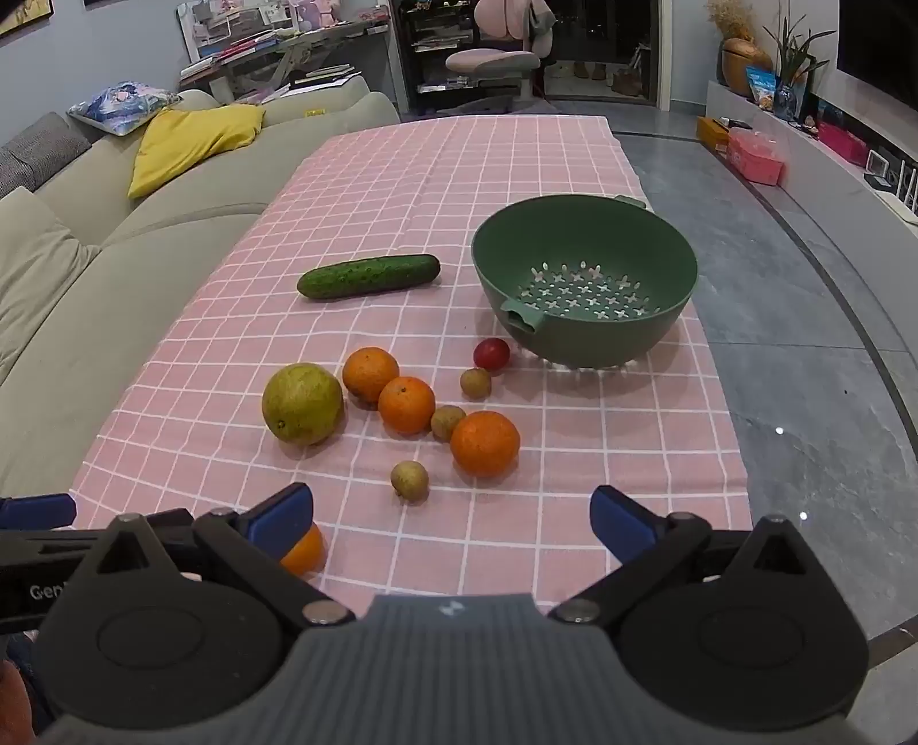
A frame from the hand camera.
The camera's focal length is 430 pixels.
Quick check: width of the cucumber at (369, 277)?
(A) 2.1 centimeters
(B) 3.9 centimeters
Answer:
(B)
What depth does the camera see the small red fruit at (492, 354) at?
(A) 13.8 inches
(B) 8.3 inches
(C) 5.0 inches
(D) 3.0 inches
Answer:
(A)
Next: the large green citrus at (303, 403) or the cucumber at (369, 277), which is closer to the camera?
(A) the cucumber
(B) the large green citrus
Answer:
(B)
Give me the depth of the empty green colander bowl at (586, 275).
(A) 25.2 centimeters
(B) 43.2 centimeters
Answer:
(B)
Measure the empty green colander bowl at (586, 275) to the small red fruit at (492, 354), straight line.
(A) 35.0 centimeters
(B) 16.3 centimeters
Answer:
(B)
